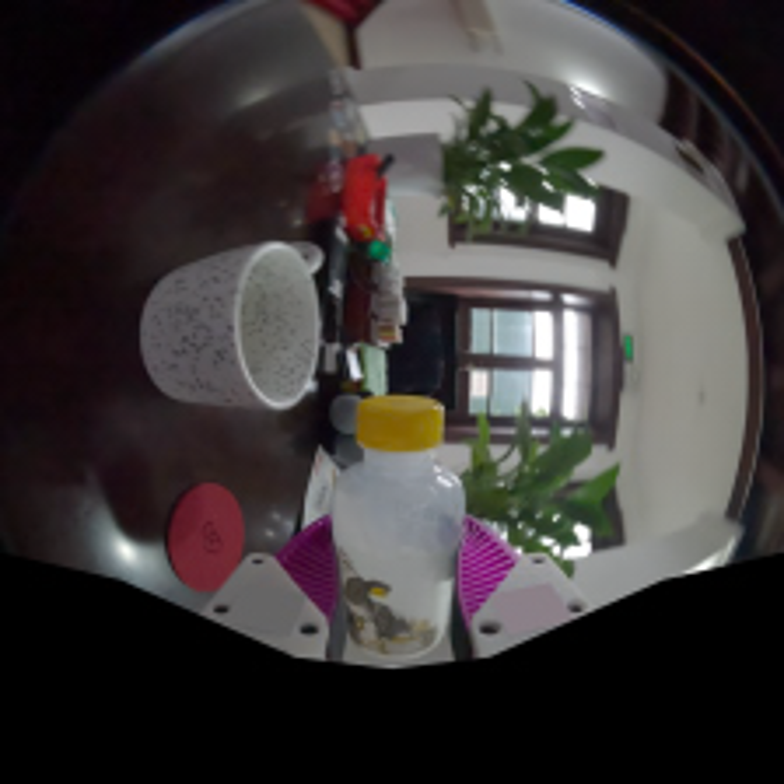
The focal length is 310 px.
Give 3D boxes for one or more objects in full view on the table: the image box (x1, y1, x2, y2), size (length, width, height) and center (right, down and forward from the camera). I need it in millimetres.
1. white speckled mug: [140, 242, 318, 410]; [89, 87, 79]; [-96, -37, 161] mm

